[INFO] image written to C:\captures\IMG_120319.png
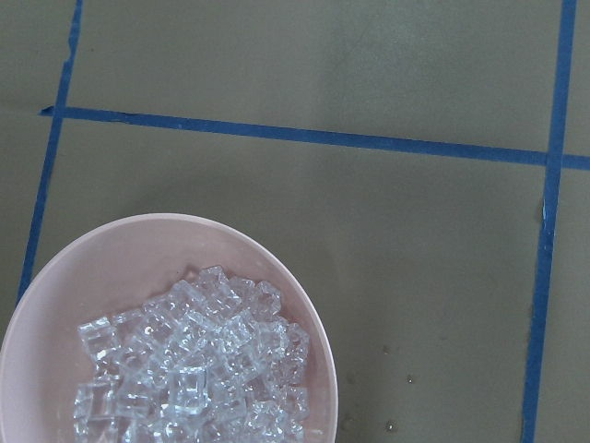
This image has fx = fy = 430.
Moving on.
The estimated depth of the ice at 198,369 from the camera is 0.277 metres.
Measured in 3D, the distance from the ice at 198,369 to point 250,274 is 0.072 metres.
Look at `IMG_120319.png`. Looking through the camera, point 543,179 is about 0.311 metres away.
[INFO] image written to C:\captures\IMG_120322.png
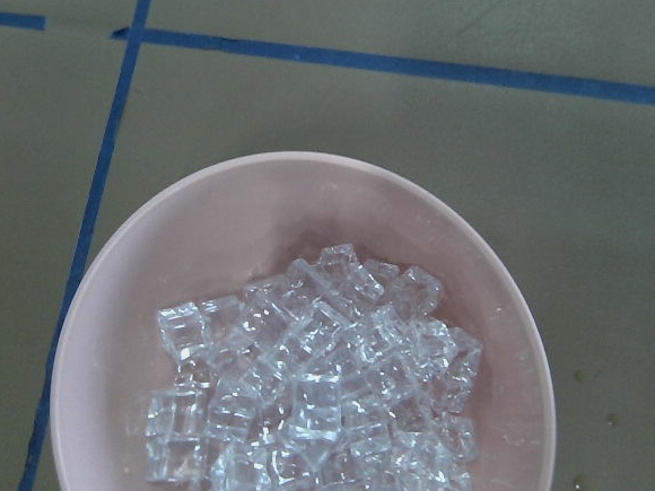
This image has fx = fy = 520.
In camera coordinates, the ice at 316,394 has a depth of 0.244 metres.
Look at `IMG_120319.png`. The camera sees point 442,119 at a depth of 0.325 metres.
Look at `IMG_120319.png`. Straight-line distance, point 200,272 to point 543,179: 0.261 metres.
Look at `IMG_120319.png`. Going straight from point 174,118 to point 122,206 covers 0.085 metres.
